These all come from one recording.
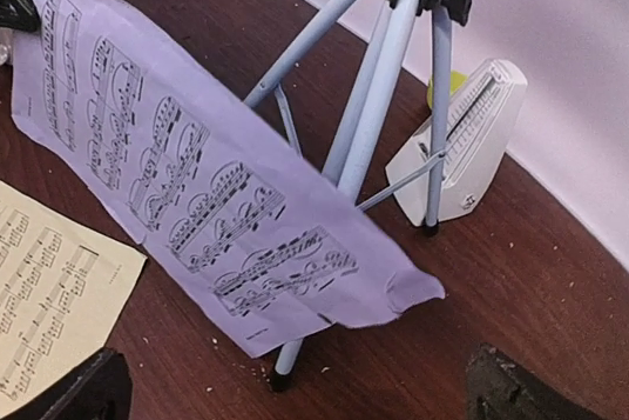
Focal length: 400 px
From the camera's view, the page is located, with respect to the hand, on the left.
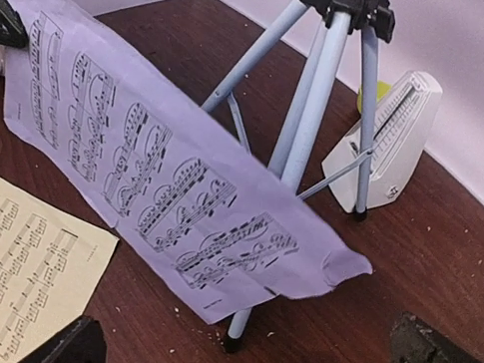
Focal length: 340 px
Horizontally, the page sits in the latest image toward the left.
